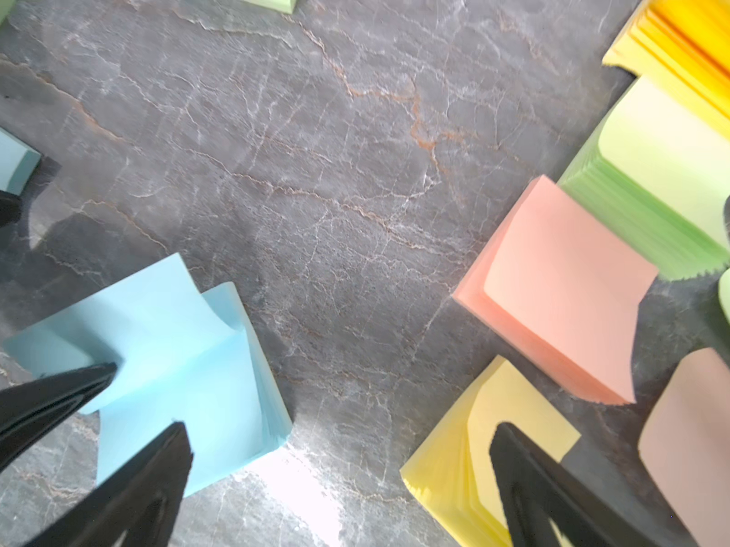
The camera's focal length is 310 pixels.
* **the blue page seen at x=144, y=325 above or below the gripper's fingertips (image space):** above
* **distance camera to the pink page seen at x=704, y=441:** 6.4 inches
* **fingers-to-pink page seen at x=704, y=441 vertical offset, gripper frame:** 2.5 inches down
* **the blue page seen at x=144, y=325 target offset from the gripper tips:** 3.4 inches left; 0.2 inches up; 1.9 inches forward
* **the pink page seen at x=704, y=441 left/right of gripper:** right
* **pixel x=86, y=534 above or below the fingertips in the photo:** below
